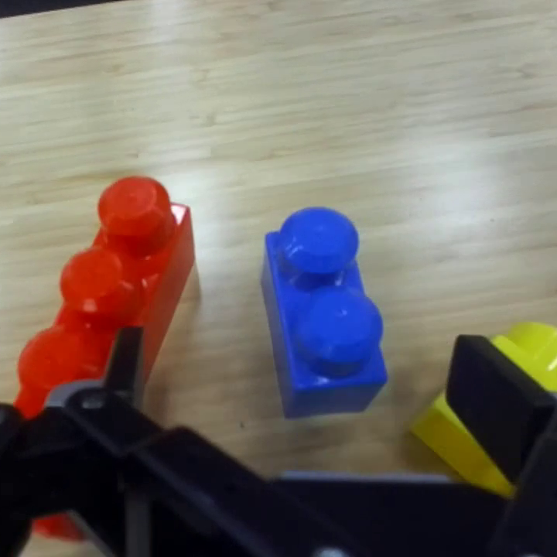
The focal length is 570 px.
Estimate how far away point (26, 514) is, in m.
0.112
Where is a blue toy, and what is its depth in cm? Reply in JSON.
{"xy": [324, 318], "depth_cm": 17.0}
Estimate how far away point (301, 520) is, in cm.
7.5
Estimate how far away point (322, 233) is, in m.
0.180
